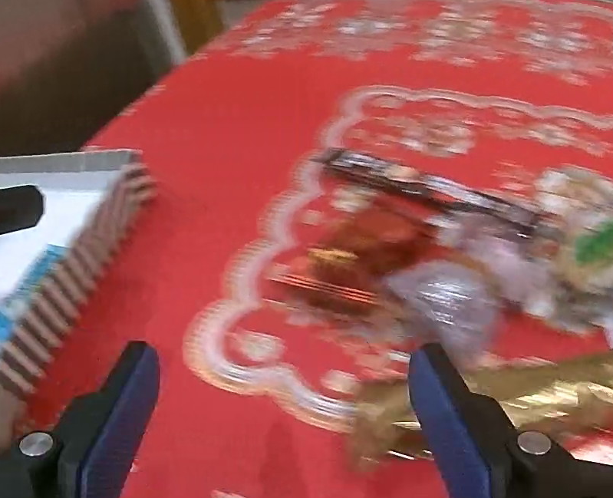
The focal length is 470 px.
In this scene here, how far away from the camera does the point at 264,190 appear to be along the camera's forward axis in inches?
12.42

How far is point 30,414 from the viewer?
8.73 inches

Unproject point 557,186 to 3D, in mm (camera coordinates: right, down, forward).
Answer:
(162, -38, 272)

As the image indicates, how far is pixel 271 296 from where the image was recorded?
0.26 metres

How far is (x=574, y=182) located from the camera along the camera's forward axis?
0.27 m

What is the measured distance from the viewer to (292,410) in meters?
0.21

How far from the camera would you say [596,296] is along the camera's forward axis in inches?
7.47

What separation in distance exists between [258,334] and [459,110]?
0.23 metres

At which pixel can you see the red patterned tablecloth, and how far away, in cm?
(537, 67), 37.3 cm

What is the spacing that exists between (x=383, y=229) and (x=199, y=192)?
15.0cm

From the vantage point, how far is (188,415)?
21.3cm

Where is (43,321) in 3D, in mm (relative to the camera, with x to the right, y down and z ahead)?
(-148, 43, 235)

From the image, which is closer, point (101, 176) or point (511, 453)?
point (511, 453)

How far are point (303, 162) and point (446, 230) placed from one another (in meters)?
0.12

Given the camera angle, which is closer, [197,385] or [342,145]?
[197,385]

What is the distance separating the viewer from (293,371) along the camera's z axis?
222 millimetres

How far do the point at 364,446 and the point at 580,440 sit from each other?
0.10 metres

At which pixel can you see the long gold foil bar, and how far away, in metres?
(575, 397), 0.156 metres

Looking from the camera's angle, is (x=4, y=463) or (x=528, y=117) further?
(x=528, y=117)
